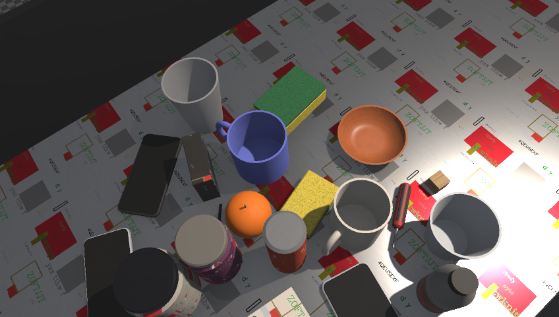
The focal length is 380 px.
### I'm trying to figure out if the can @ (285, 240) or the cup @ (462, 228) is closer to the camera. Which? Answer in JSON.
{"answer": "can"}

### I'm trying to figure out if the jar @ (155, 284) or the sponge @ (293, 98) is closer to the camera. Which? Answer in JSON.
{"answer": "jar"}

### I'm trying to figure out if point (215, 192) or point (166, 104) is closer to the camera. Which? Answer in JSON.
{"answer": "point (215, 192)"}

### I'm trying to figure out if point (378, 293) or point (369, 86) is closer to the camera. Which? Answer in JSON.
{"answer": "point (378, 293)"}

